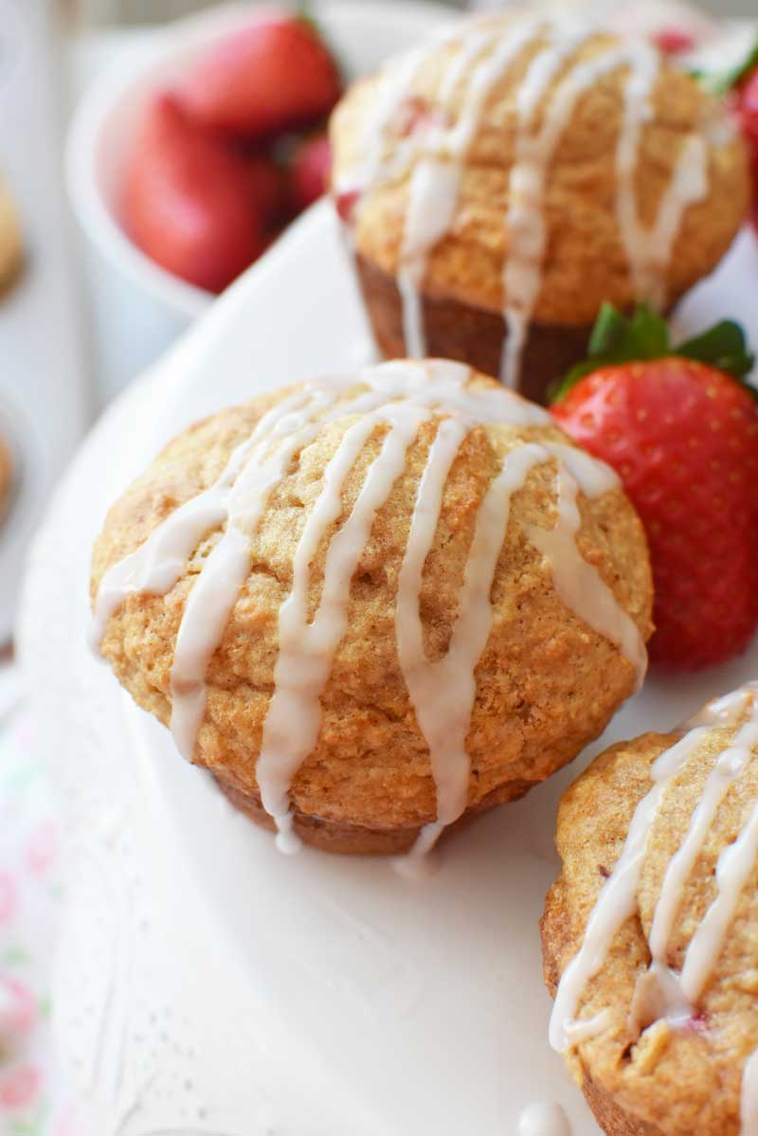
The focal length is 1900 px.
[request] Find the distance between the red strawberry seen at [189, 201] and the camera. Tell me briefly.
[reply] 17.0 in.
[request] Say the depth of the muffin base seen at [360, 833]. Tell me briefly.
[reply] It's 9.9 in away.
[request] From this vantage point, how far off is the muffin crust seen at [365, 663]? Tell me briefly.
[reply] Roughly 9.2 in from the viewpoint.
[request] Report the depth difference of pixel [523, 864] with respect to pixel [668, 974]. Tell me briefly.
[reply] by 1.4 in
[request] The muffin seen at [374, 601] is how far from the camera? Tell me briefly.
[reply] The muffin seen at [374, 601] sits about 9.3 in away.
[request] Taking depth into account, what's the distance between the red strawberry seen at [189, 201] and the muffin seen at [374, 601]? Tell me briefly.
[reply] Looks like 8.6 in.
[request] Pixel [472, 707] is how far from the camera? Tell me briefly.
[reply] The depth is 9.3 in.
